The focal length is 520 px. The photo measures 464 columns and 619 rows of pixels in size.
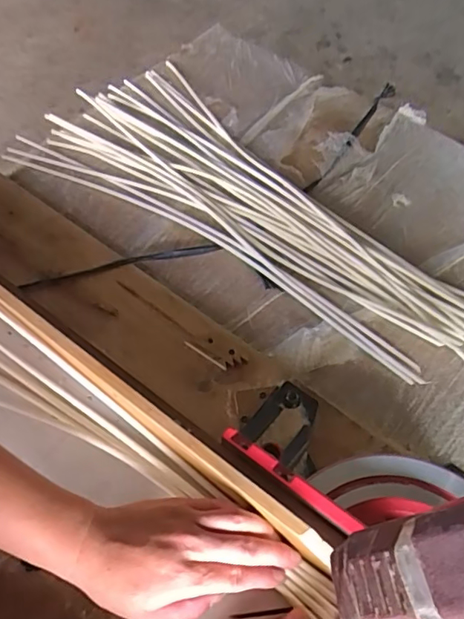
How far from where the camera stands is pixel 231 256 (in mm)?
764

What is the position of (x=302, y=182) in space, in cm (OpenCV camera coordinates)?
(11.4, -20.4, 85.7)

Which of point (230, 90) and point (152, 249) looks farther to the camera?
point (230, 90)

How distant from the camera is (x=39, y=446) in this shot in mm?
476

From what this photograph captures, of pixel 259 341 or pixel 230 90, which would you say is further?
pixel 230 90

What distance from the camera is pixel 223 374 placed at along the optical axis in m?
0.639

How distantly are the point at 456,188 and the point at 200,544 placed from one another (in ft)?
2.346

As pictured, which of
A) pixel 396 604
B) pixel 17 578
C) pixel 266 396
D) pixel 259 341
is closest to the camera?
pixel 396 604

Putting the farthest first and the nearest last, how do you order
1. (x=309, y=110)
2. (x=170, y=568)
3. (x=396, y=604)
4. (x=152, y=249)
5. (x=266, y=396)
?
(x=309, y=110), (x=152, y=249), (x=266, y=396), (x=170, y=568), (x=396, y=604)

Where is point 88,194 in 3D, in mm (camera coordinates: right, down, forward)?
(-227, -181, 839)

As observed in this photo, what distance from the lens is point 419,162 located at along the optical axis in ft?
2.921

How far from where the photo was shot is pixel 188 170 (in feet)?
2.780

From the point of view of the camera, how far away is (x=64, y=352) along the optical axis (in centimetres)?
47.5

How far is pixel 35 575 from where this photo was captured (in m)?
0.423

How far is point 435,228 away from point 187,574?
25.21 inches

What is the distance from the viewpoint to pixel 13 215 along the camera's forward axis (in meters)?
0.774

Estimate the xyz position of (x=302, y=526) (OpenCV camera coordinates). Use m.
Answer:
(0.055, 0.170, 0.391)

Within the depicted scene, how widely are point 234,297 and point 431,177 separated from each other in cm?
39.9

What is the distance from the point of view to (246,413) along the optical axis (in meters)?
0.600

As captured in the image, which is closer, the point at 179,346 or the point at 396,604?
the point at 396,604

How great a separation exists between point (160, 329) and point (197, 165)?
31.7cm

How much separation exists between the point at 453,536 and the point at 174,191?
726mm

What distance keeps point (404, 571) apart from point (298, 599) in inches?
9.34
